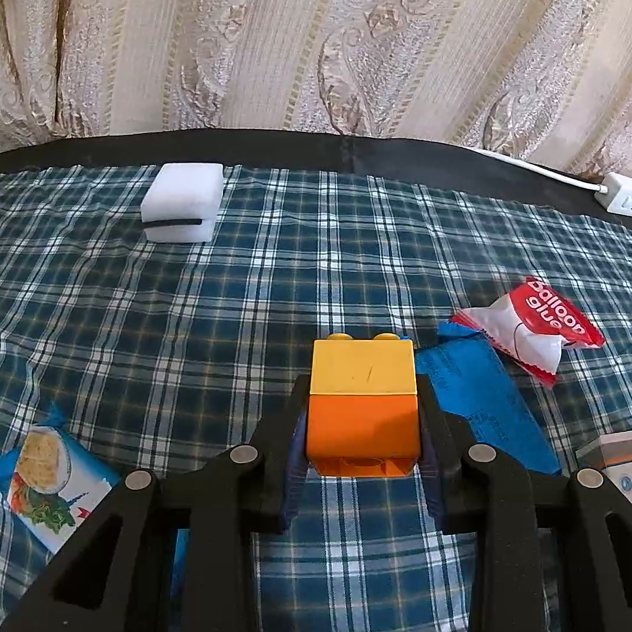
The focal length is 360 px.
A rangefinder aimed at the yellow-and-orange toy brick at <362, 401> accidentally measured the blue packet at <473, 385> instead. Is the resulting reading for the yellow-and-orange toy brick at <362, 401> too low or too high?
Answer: Too high
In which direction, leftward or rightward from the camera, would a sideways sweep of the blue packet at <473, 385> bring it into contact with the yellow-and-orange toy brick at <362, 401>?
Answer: Leftward
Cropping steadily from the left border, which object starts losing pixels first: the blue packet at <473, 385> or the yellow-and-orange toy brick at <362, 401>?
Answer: The yellow-and-orange toy brick
